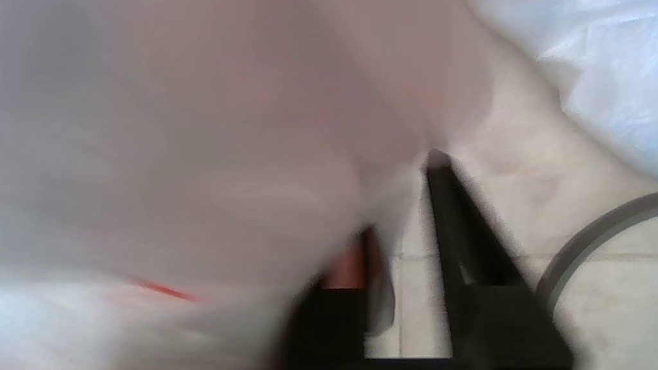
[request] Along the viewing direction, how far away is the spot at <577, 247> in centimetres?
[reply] 35.1 centimetres
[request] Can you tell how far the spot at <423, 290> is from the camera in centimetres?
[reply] 38.3 centimetres
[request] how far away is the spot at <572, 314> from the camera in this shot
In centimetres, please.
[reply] 37.4 centimetres
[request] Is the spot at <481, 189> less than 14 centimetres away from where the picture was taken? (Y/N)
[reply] N
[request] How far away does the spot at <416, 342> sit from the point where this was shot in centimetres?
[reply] 39.8 centimetres
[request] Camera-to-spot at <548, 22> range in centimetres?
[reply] 24.1 centimetres
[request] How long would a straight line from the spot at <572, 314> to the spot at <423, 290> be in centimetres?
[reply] 14.3 centimetres
